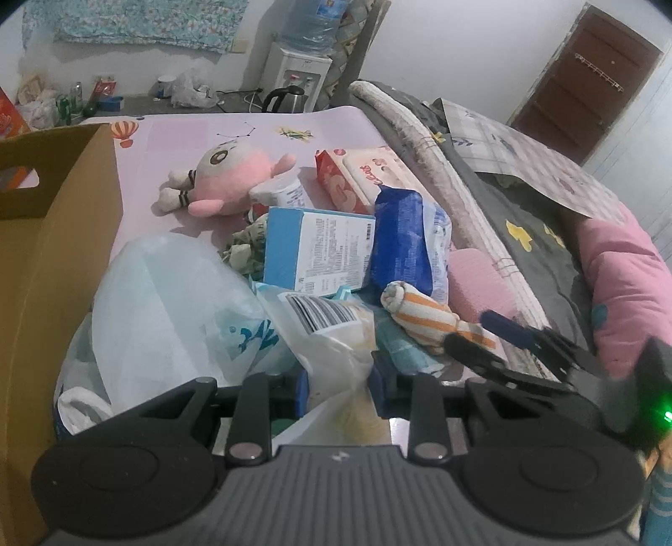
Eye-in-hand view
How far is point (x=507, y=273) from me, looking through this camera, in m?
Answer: 0.372 metres.
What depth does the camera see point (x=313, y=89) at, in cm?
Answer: 136.1 centimetres.
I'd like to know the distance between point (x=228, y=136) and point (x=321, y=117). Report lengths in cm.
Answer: 19.5 centimetres.
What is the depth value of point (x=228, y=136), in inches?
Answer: 16.3 inches.
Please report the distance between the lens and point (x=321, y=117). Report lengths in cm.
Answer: 52.2 centimetres.
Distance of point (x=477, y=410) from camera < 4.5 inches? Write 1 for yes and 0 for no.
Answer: 1
